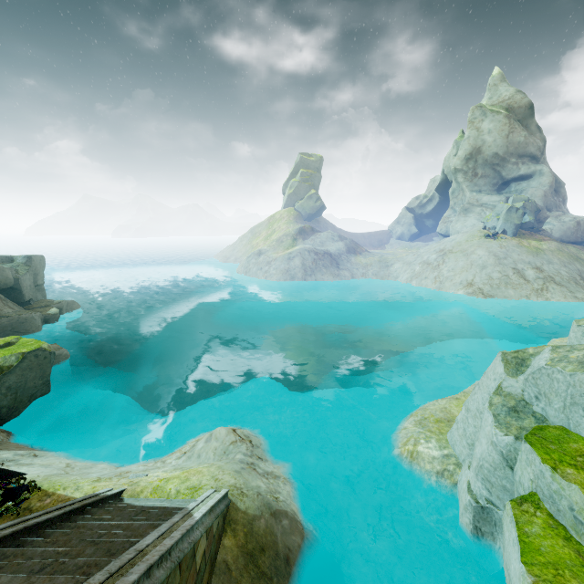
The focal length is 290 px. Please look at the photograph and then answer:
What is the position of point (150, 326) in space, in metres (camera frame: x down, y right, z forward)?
(4.94, -20.49, 42.16)

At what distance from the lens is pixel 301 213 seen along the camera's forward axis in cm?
6825

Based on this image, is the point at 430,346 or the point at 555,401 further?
the point at 430,346

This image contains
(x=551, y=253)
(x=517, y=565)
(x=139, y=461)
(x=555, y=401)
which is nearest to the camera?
(x=517, y=565)

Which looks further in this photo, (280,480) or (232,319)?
(232,319)

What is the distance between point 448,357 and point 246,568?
59.9 feet

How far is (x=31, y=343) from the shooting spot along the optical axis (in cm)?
1289

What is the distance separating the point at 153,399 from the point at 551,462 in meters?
25.2

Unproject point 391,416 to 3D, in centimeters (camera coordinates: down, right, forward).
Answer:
(541, 430, 1268)

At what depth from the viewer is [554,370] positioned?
695 cm

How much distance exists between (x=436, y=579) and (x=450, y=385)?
10.6 m

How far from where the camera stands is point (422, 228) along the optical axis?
218 feet

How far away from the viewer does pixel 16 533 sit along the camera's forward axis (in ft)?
14.6

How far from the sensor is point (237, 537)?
6.38 meters

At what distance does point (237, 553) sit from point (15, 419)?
13594 mm

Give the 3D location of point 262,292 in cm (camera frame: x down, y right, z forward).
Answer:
(6, -420, 4134)

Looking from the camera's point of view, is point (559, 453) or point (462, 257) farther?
point (462, 257)

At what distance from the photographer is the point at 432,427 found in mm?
10938

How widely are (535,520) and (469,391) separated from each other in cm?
892

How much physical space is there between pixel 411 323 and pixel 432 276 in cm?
994

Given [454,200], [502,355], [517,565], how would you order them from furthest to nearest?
[454,200] → [502,355] → [517,565]

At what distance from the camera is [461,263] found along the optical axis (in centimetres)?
3703

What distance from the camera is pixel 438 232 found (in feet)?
176
